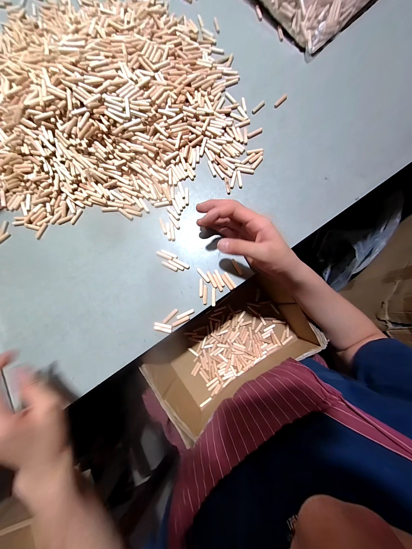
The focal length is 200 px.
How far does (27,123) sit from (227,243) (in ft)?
1.231

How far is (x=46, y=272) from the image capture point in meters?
0.350

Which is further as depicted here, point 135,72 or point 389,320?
point 389,320

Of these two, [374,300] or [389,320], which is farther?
[374,300]

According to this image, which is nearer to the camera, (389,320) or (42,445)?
(42,445)

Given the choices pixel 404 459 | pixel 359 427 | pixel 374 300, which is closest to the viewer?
pixel 404 459

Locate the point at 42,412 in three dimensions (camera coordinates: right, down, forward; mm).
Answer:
(-194, 165, 241)

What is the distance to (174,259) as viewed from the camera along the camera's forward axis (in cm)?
33.8

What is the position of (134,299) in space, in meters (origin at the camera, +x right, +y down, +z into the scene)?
(-0.118, 0.042, 0.335)

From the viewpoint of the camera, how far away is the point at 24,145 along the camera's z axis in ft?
1.085

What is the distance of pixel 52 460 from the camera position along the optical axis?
242 millimetres

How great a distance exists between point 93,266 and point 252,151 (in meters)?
0.344

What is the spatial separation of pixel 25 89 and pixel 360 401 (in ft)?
2.077

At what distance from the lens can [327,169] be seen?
36.2cm

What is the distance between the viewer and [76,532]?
0.808 ft

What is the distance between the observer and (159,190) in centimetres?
35.0

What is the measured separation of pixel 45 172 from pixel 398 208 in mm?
975

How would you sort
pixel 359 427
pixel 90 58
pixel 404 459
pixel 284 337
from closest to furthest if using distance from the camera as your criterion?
1. pixel 404 459
2. pixel 359 427
3. pixel 90 58
4. pixel 284 337

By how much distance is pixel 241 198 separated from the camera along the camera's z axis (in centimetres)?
35.2

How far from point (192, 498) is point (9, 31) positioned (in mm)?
815

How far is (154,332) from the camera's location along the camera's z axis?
1.075ft

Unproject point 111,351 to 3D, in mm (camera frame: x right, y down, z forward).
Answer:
(-153, 124, 327)

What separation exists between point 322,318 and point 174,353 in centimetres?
31.5
